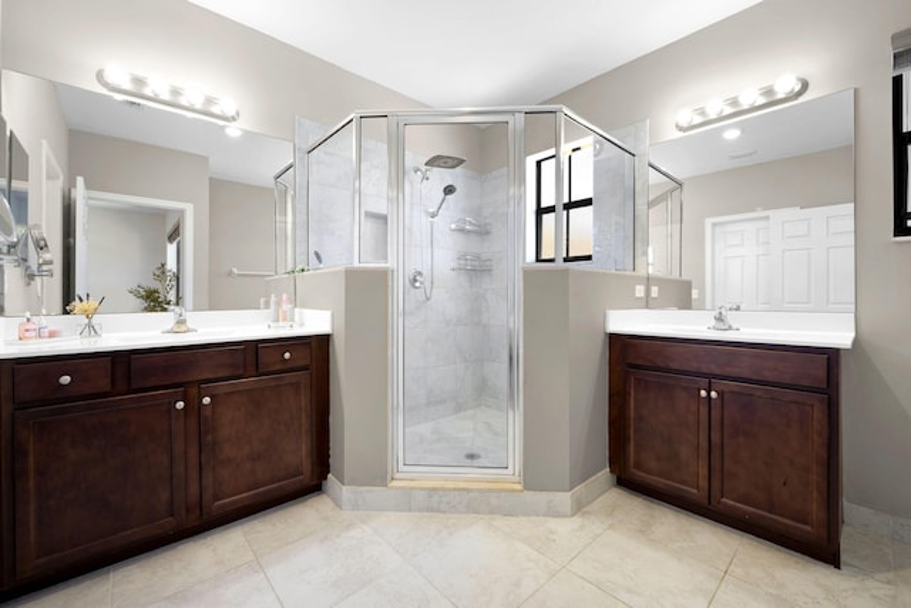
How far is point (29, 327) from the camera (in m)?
1.713
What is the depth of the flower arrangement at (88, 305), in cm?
182.9
